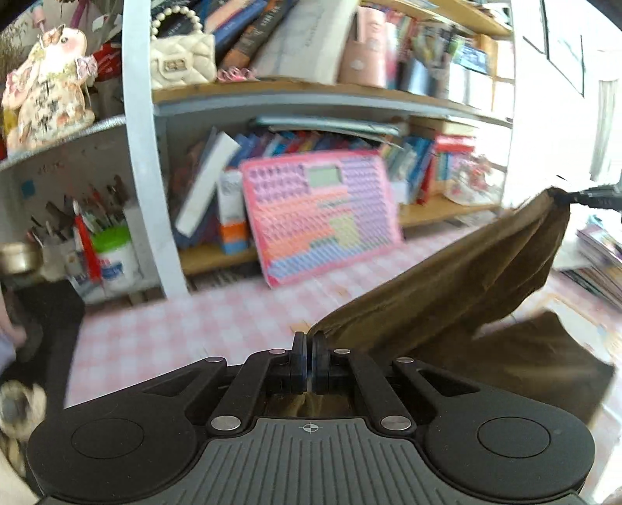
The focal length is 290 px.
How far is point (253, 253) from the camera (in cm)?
49.8
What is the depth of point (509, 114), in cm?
62.4
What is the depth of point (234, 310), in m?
0.428
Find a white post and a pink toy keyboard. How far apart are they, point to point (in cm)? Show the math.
White post: at (139, 67), depth ≈ 26.6 cm
Pink toy keyboard: at (322, 211), depth ≈ 51.0 cm
Difference across the image ≈ 29.9 cm
Depth difference = 51.0 - 26.6 = 24.4 cm
Distance = √(difference across the image² + depth difference²) = √(29.9² + 24.4²) = 38.6 cm
